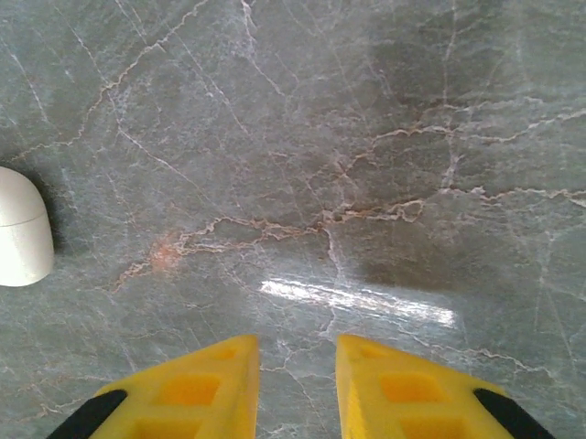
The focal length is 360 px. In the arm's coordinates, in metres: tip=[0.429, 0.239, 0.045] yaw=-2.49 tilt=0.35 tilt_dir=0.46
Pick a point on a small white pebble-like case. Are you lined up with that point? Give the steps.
Small white pebble-like case: at (27, 251)
Going straight down, the gripper lands at: (322, 301)
Gap right in the picture ~ -0.103 m
Gap up in the picture ~ 0.008 m
Picture right, in the arm's axes = (cos(yaw), sin(yaw)) = (cos(-2.49), sin(-2.49)) = (-0.795, -0.606)
Picture up, in the arm's axes = (-sin(yaw), cos(yaw)) = (0.606, -0.795)
Move = gap right * picture right + gap up * picture up = -0.103 * (-0.795, -0.606) + 0.008 * (0.606, -0.795) = (0.087, 0.056) m
Target = tip + move = (0.429, 0.239) + (0.087, 0.056) = (0.516, 0.295) m
Length of the move = sqrt(0.087**2 + 0.056**2) = 0.103 m
Lined up (within 0.02 m)? 0.103 >= 0.02, so no
